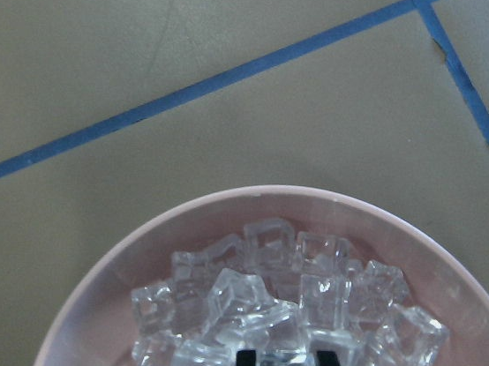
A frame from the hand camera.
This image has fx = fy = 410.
The physical width of the ice near (322, 253) comes out to 2.5 cm.
